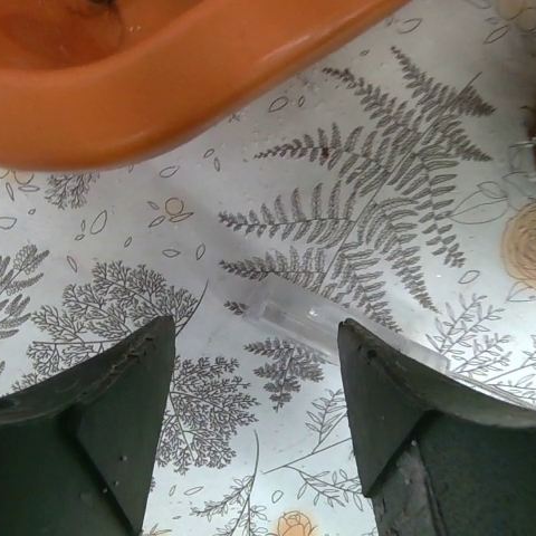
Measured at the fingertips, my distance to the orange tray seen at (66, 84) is 9.8 centimetres.
